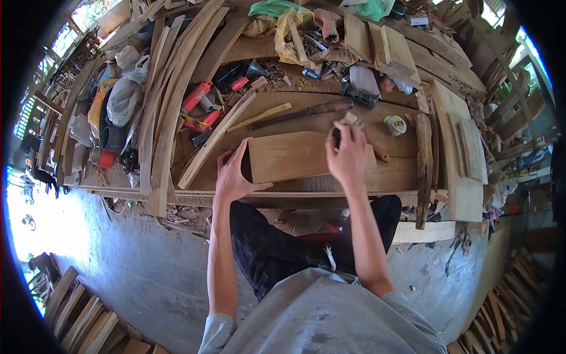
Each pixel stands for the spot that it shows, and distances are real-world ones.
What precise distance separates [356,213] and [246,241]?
32.7cm

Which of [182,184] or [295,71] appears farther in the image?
[295,71]

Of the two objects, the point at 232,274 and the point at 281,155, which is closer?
the point at 232,274

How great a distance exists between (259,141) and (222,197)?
0.164 meters

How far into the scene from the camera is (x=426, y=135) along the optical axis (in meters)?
0.453

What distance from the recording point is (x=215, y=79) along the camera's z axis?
47.2cm

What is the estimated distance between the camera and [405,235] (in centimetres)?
104.3

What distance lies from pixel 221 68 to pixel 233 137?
0.807 feet

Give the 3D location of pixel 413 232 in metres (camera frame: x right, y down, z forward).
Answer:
(0.891, 0.371, 1.035)

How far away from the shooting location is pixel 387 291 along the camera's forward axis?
0.933 ft

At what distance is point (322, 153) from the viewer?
0.448 m

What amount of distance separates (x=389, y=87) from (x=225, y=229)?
2.286 ft

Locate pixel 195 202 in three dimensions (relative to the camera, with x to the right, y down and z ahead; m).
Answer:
(-0.457, 0.112, 0.811)

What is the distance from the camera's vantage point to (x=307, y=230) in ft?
3.414

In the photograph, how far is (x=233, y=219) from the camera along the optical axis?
0.564 m

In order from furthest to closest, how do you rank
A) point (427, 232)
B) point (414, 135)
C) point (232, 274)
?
1. point (427, 232)
2. point (414, 135)
3. point (232, 274)

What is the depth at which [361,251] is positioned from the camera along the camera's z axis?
1.182ft

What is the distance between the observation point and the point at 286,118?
49.3cm

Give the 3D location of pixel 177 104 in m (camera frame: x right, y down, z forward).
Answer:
(-0.317, -0.215, 0.419)

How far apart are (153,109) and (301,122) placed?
446 mm

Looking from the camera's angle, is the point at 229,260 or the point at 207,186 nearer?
the point at 229,260

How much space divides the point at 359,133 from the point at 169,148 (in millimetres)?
508

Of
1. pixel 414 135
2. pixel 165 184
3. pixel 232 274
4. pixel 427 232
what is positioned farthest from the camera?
pixel 427 232
